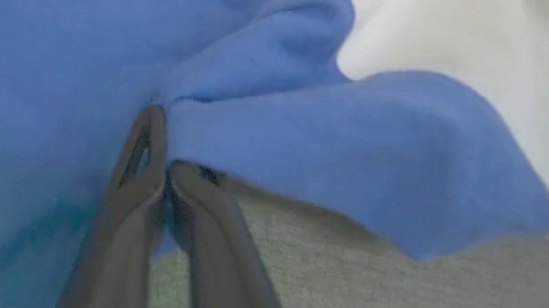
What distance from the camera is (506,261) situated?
0.18m

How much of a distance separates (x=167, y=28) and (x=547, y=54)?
168 millimetres

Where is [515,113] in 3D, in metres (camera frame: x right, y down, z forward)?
(0.092, -0.017, 0.204)

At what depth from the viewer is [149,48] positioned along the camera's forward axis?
0.481 feet

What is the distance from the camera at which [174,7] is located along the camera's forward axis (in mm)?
154

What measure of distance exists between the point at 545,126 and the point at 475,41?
1.70 inches

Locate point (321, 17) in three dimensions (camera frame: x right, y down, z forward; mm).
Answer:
(16, -47, 158)

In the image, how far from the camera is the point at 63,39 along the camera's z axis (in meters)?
0.13

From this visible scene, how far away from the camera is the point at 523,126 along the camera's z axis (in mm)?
203

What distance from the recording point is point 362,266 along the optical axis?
151mm

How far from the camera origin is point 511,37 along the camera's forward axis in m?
0.21

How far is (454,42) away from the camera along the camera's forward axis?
0.20 metres

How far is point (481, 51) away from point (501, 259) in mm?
83

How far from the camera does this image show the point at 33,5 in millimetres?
131

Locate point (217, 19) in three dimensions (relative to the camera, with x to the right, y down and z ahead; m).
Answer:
(-0.020, -0.049, 0.161)
